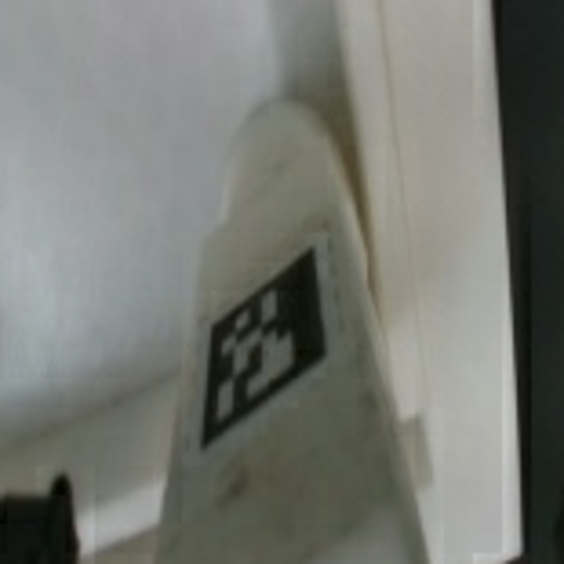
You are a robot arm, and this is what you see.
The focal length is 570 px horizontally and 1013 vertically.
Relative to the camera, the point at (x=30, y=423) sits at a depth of 6 inches.
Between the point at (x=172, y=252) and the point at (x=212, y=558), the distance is 3 inches.
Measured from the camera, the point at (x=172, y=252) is 6 inches away.
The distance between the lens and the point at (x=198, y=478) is 3 inches.
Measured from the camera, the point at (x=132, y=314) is 6 inches away.
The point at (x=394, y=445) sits 3 inches from the camera.
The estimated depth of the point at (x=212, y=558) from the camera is 3 inches.
